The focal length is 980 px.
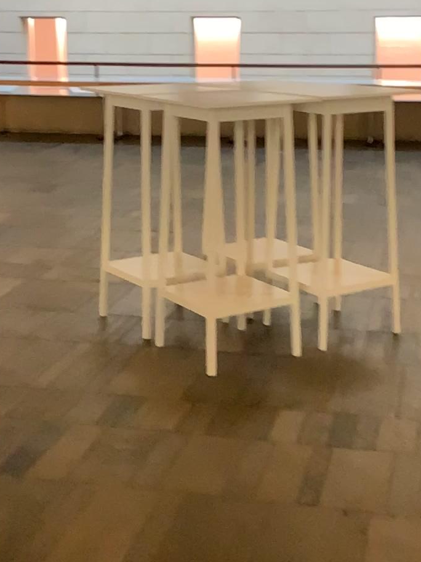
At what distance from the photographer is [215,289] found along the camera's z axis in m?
4.43

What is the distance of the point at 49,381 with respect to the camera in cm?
418

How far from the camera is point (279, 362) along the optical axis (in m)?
4.42

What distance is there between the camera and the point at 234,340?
4.73 m

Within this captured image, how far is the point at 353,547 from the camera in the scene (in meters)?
2.91

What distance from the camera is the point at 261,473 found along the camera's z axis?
3.37m

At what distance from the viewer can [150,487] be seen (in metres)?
3.27
